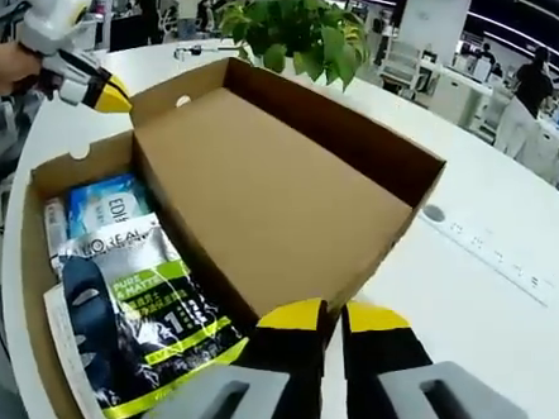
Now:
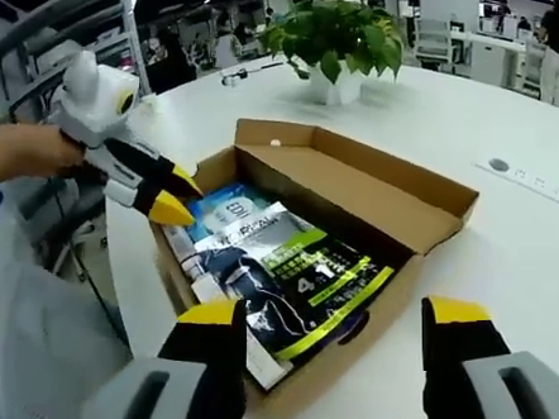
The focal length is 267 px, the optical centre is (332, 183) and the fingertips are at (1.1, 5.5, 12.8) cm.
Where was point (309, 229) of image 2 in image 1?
[173, 259]
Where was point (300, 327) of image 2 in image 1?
[129, 387]
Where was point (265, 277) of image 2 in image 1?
[110, 310]
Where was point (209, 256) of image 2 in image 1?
[65, 263]
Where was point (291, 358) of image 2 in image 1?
out of view
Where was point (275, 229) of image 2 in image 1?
[140, 248]
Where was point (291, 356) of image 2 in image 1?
[115, 418]
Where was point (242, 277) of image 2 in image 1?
[88, 302]
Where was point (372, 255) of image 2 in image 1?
[232, 316]
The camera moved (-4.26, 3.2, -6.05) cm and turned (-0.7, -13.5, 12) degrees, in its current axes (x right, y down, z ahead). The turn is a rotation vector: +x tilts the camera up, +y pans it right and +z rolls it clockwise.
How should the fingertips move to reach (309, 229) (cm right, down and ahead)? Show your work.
Same point in image 1: (173, 259)
Lens distortion: too large to triangulate
Estimated depth: about 26.0 cm
Right of the camera = (x - centre x) * depth / focal length = (309 - 332) * 26.0 / 267 = -2.2 cm
Down from the camera = (y - centre y) * depth / focal length = (229 - 183) * 26.0 / 267 = 4.5 cm
Offset = (right, down, depth) - fingertips = (-2.2, 4.5, 26.0) - (1.1, 5.5, 12.8) = (-3.3, -1.0, 13.2) cm
Is that point where the fingertips would close? no
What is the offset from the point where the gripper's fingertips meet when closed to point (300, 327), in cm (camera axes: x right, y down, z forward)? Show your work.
Same point in image 1: (129, 387)
Lens distortion: too large to triangulate
Estimated depth: about 16.7 cm
Right of the camera: about -2.3 cm
Down from the camera: about 10.1 cm
Offset = (right, down, depth) - fingertips = (-2.3, 10.1, 16.7) - (1.1, 5.5, 12.8) = (-3.4, 4.6, 3.9) cm
Is that point where the fingertips would close? no
